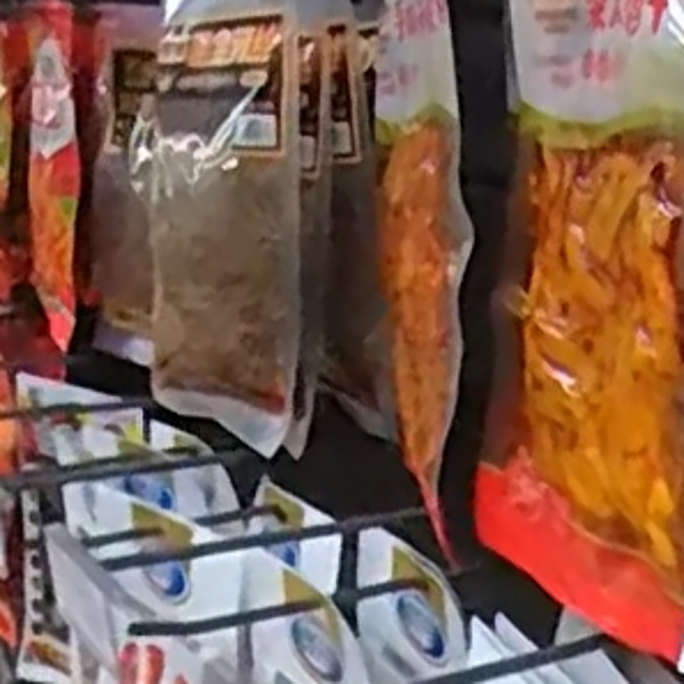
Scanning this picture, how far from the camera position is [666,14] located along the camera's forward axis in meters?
0.404

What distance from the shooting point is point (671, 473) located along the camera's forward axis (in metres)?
0.432

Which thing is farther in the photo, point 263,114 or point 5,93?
point 5,93

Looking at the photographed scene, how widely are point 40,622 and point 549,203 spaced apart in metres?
0.751

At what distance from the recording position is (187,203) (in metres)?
0.755

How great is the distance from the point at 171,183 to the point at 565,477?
0.347m

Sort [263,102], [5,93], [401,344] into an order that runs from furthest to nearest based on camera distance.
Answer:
[5,93] → [263,102] → [401,344]

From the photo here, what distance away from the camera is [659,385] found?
426 mm

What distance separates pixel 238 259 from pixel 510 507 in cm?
21.8

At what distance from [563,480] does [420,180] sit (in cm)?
15.1

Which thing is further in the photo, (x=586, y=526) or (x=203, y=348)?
(x=203, y=348)

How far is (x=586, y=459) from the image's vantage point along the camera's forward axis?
484 mm

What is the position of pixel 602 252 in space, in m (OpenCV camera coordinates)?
(0.090, -0.031, 0.460)

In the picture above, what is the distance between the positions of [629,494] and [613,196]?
0.328 feet

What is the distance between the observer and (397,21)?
0.616 m

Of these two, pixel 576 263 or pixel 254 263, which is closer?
pixel 576 263

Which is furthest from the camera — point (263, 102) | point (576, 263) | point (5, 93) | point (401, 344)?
point (5, 93)

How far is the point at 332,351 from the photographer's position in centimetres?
74.8

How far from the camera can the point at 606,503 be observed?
1.546ft

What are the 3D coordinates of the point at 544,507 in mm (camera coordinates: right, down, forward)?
(81, 66, 534)

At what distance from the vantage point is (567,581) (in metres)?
0.514

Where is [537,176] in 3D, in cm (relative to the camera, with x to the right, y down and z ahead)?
(7.8, -6.6, 53.0)

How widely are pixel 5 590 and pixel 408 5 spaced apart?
2.833 ft
